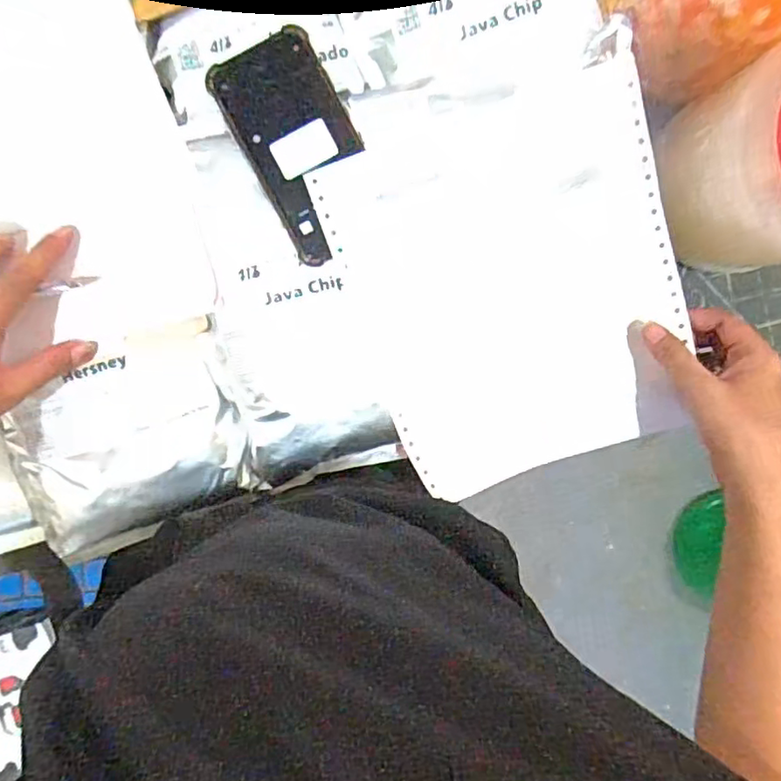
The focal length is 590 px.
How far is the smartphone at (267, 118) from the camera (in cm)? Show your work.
Edge pixels: (224, 60), (332, 257)
Actual size parallel to the image plane ≈ 16.1 cm
Size in pixels = √((332 - 224)² + (257 - 60)²) = 225 px
Depth = focal length · actual size / size in pixels = 590 · 16.1 / 225 = 42.2 cm
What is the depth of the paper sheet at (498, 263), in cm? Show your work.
Edge pixels: (477, 99), (597, 449)
Actual size parallel to the image plane ≈ 28.0 cm
Size in pixels = √((597 - 477)² + (449 - 99)²) = 370 px
Depth = focal length · actual size / size in pixels = 590 · 28.0 / 370 = 44.6 cm
